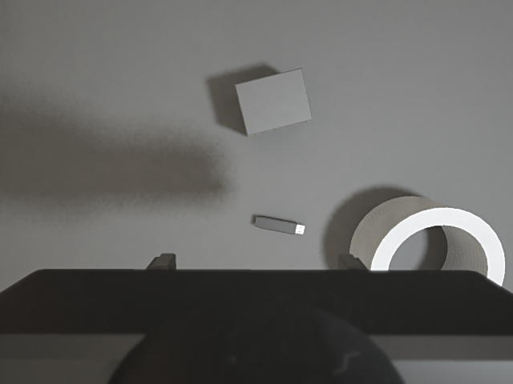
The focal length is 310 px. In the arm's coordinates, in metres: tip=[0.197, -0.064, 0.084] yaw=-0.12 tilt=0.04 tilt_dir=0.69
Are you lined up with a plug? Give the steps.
Plug: pixel (278, 225)
Spot straight below the gripper: (253, 214)
Gap right in the picture ~ 0.020 m
Gap up in the picture ~ -0.009 m
Picture right, in the arm's axes = (cos(yaw), sin(yaw)) = (cos(-0.12), sin(-0.12)) = (0.993, -0.120)
Picture up, in the arm's axes = (-sin(yaw), cos(yaw)) = (0.120, 0.993)
Move = gap right * picture right + gap up * picture up = 0.020 * (0.993, -0.120) + (-0.009) * (0.120, 0.993) = (0.019, -0.011) m
New position = tip + move = (0.197, -0.064) + (0.019, -0.011) = (0.216, -0.075) m
Length of the move = sqrt(0.019**2 + (-0.011)**2) = 0.022 m
Lined up (within 0.02 m)? 0.022 >= 0.02, so no
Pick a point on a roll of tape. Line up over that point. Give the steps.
Roll of tape: pixel (421, 214)
Spot straight below the gripper: (253, 214)
Gap right in the picture ~ 0.120 m
Gap up in the picture ~ 0.010 m
Picture right, in the arm's axes = (cos(yaw), sin(yaw)) = (cos(-0.12), sin(-0.12)) = (0.993, -0.120)
Picture up, in the arm's axes = (-sin(yaw), cos(yaw)) = (0.120, 0.993)
Move = gap right * picture right + gap up * picture up = 0.120 * (0.993, -0.120) + 0.010 * (0.120, 0.993) = (0.120, -0.004) m
New position = tip + move = (0.197, -0.064) + (0.120, -0.004) = (0.317, -0.068) m
Length of the move = sqrt(0.120**2 + (-0.004)**2) = 0.120 m
Lined up already (within 0.02 m)? 0.120 >= 0.02, so no
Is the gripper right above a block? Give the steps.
Block: pixel (274, 102)
Spot straight below the gripper: (253, 214)
Gap right in the picture ~ 0.013 m
Gap up in the picture ~ 0.089 m
Picture right, in the arm's axes = (cos(yaw), sin(yaw)) = (cos(-0.12), sin(-0.12)) = (0.993, -0.120)
Picture up, in the arm's axes = (-sin(yaw), cos(yaw)) = (0.120, 0.993)
Move = gap right * picture right + gap up * picture up = 0.013 * (0.993, -0.120) + 0.089 * (0.120, 0.993) = (0.024, 0.087) m
New position = tip + move = (0.197, -0.064) + (0.024, 0.087) = (0.221, 0.023) m
Length of the move = sqrt(0.024**2 + 0.087**2) = 0.090 m
Lined up (within 0.02 m)? 0.090 >= 0.02, so no
